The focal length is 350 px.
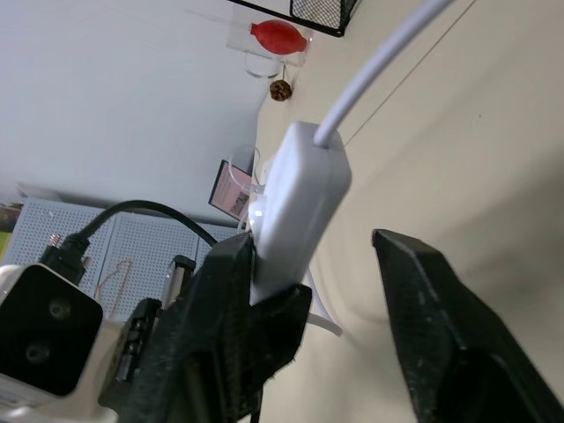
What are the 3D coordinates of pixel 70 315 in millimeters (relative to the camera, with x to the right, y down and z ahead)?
(-88, 44, 145)

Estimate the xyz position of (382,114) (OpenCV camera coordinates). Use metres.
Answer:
(0.085, -0.080, 0.285)

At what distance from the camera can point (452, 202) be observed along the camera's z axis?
18.9 cm

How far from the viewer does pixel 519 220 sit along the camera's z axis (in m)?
0.148

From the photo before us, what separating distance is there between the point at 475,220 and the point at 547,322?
0.057m

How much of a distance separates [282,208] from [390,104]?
0.762 feet

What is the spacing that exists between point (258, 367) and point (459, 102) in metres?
0.182

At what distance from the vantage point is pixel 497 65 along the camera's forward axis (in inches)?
6.95

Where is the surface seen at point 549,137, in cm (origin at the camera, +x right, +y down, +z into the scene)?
(11.3, -3.1, 14.3)

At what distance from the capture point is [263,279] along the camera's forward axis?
90mm

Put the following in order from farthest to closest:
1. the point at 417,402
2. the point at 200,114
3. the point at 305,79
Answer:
1. the point at 200,114
2. the point at 305,79
3. the point at 417,402

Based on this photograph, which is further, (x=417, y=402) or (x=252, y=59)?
(x=252, y=59)

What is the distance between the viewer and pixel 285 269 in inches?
3.45

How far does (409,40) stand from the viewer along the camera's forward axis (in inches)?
2.66

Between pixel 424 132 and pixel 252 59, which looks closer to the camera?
pixel 424 132

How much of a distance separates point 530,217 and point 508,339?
0.105m

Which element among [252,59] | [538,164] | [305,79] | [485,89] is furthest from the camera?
[252,59]

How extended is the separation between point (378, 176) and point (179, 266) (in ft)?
0.546

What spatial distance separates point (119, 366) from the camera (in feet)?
0.487

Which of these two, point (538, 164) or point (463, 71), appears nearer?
point (538, 164)

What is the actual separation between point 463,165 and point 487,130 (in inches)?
0.81

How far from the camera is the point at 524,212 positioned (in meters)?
0.147

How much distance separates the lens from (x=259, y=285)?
9.2 centimetres
